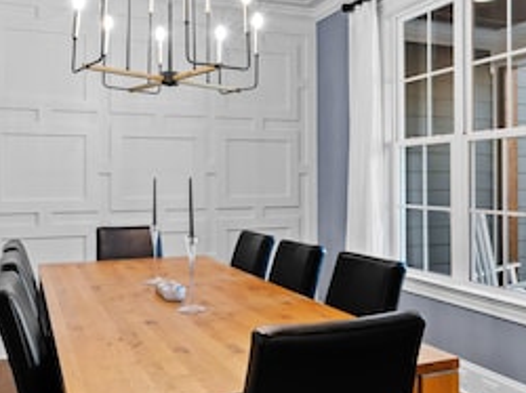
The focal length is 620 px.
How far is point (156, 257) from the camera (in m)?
4.072
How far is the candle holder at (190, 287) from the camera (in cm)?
247.3
